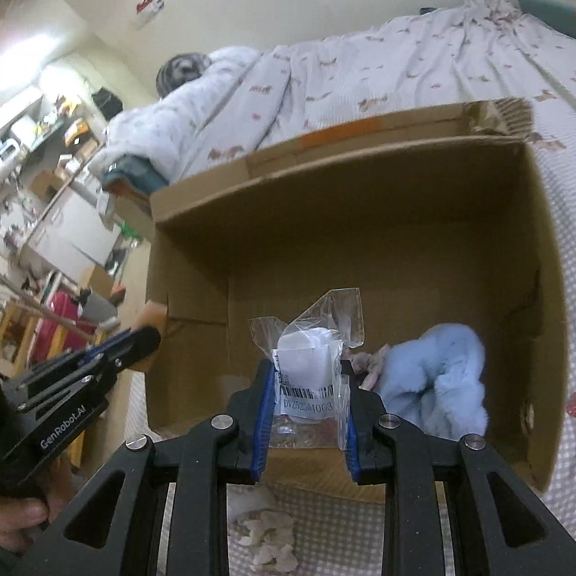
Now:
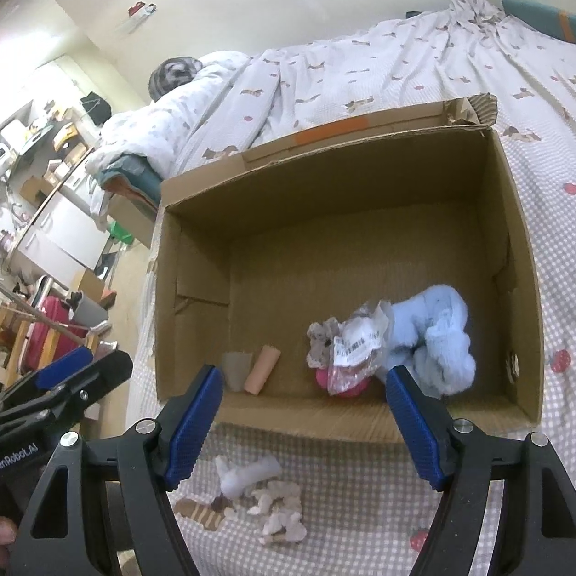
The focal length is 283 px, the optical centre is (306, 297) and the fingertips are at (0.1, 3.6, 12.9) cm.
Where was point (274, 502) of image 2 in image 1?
[266, 533]
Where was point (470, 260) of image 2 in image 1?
[488, 290]
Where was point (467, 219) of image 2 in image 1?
[487, 242]
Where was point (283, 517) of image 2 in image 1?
[274, 550]
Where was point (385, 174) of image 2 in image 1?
[399, 189]
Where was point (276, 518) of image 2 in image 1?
[267, 550]
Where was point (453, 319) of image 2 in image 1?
[468, 367]
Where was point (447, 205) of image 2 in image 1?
[466, 225]
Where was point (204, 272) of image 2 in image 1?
[199, 290]
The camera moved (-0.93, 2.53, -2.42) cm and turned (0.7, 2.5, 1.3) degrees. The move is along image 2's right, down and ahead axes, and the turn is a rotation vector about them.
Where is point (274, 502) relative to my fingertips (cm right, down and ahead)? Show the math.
Same point in image 1: (266, 533)
Lens distortion: too large to triangulate
Depth: about 19.8 cm
Right of the camera: about -2.7 cm
Down from the camera: about 17.8 cm
Offset = (right, down, depth) - fingertips = (-2.7, 17.8, 19.8) - (0.1, 3.6, 12.9) = (-2.8, 14.2, 6.9) cm
Between the fingers? no
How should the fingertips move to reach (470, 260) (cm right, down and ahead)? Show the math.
Same point in image 1: (488, 290)
Lens distortion: too large to triangulate
Depth: about 21.7 cm
Right of the camera: about 14.4 cm
Down from the camera: about -3.2 cm
Offset = (right, down, depth) - fingertips = (14.4, -3.2, 21.7) - (0.1, 3.6, 12.9) = (14.3, -6.8, 8.8) cm
Between the fingers? no
